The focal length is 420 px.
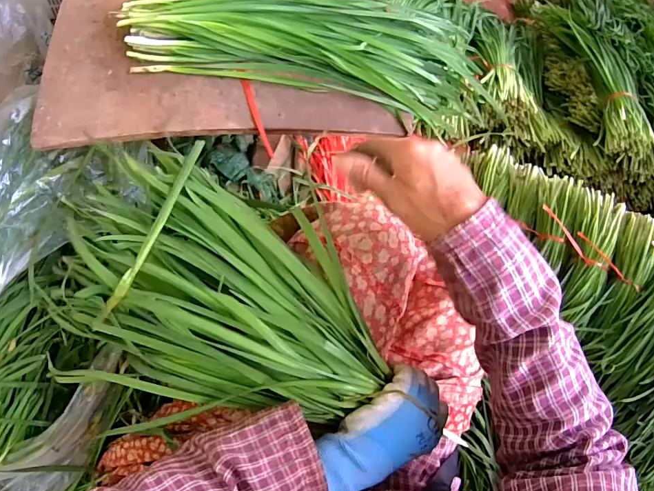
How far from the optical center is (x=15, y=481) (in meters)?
0.399

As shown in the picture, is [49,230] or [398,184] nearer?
[398,184]

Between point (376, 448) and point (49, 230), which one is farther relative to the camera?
point (49, 230)

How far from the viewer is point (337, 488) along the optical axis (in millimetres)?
303

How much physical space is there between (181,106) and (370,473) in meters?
0.392

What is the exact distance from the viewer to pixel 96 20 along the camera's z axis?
0.412 m

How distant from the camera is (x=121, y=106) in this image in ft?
1.261

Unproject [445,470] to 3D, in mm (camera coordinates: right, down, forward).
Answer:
(144, 250, 423)

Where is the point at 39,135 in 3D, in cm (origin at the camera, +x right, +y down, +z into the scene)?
(-29.2, -12.6, 35.7)

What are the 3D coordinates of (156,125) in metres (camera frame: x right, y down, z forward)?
(-0.165, -0.125, 0.389)

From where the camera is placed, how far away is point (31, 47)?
0.647m

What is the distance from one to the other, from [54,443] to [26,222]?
28.9cm

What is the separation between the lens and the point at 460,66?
1.662 ft

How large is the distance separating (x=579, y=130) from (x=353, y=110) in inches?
28.91

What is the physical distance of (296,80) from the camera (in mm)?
447

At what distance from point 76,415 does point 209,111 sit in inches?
16.00

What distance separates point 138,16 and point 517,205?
710 millimetres

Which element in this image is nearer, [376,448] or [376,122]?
[376,448]

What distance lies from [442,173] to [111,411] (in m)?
0.499

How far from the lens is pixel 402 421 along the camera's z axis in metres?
0.322

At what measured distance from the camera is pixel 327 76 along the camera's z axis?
17.93 inches
